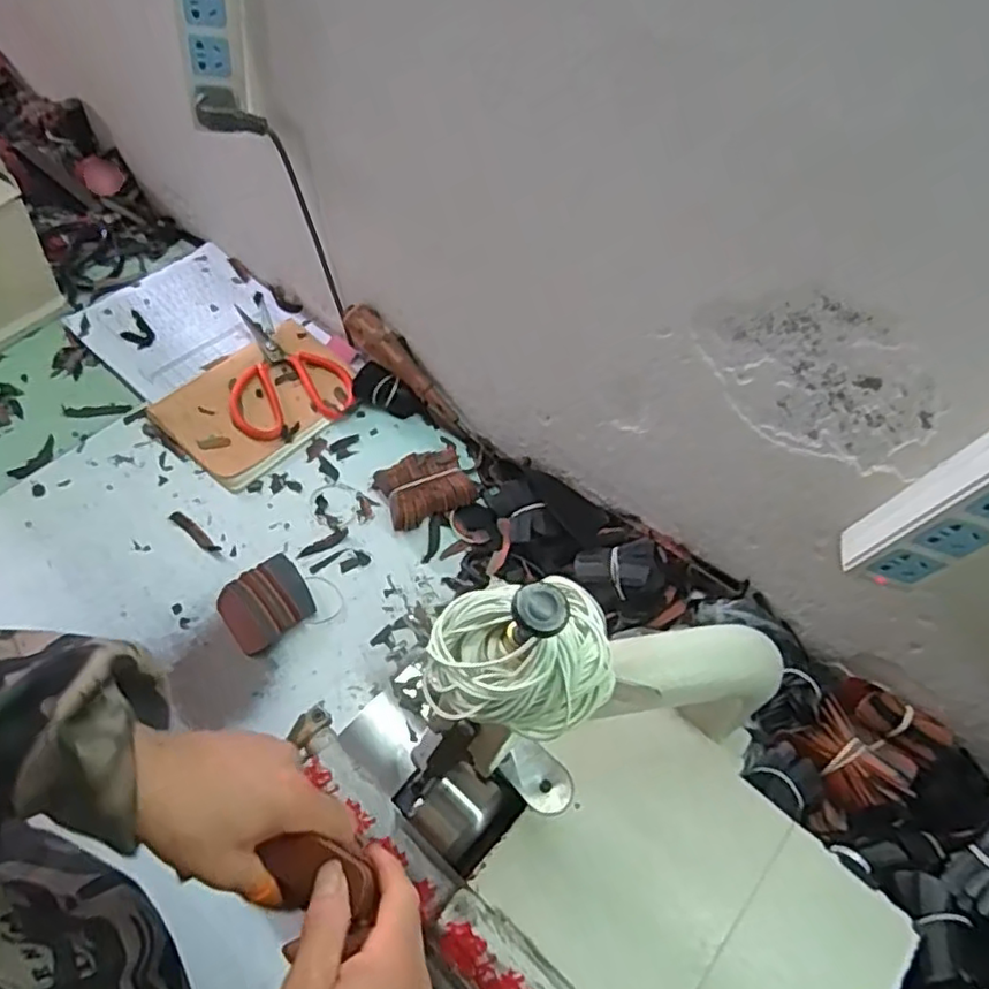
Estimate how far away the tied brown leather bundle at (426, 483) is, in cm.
75.1
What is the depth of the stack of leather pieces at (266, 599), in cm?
67.2
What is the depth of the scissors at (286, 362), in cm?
82.9
